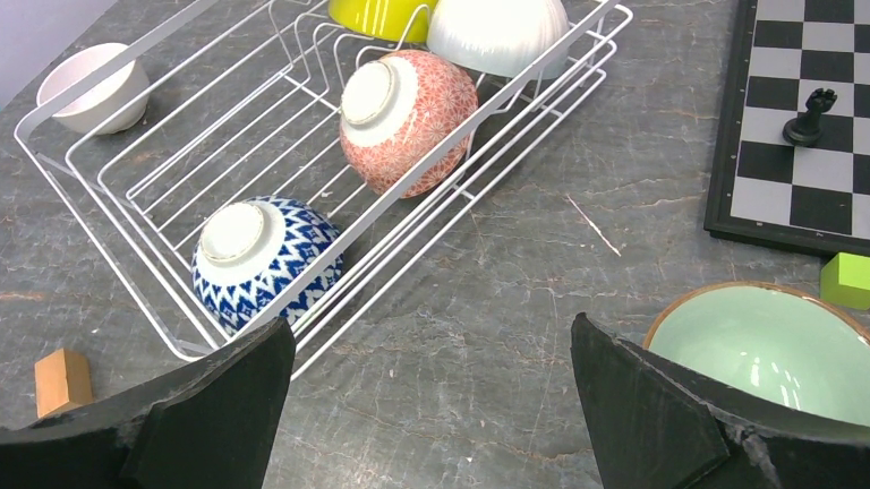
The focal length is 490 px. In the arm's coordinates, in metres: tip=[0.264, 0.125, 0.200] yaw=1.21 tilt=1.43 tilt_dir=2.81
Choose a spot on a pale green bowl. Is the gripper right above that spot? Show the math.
Pale green bowl: at (778, 357)
Spot straight below the gripper: (486, 451)
Offset right in the image ≈ 0.166 m
Offset up in the image ≈ 0.036 m
Image right, in the arm's axes = (cos(yaw), sin(yaw)) = (cos(1.21), sin(1.21)) = (0.353, 0.936)
Image up, in the arm's axes = (-sin(yaw), cos(yaw)) = (-0.936, 0.353)
Move = offset right · image right + offset up · image up = 0.166 · (0.353, 0.936) + 0.036 · (-0.936, 0.353) = (0.025, 0.168) m
Target = tip + move = (0.264, 0.125) + (0.025, 0.168) = (0.289, 0.293) m
Length of the move = √(0.025² + 0.168²) = 0.170 m
Lined up (within 0.02 m)? 0.170 ≥ 0.02, so no
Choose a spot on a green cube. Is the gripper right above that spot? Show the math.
Green cube: at (853, 280)
Spot straight below the gripper: (486, 451)
Offset right in the image ≈ 0.230 m
Offset up in the image ≈ 0.087 m
Image right, in the arm's axes = (cos(yaw), sin(yaw)) = (cos(1.21), sin(1.21)) = (0.353, 0.936)
Image up, in the arm's axes = (-sin(yaw), cos(yaw)) = (-0.936, 0.353)
Move = offset right · image right + offset up · image up = 0.230 · (0.353, 0.936) + 0.087 · (-0.936, 0.353) = (0.000, 0.246) m
Target = tip + move = (0.264, 0.125) + (0.000, 0.246) = (0.264, 0.371) m
Length of the move = √(0.000² + 0.246²) = 0.246 m
Lined up (within 0.02 m)? 0.246 ≥ 0.02, so no
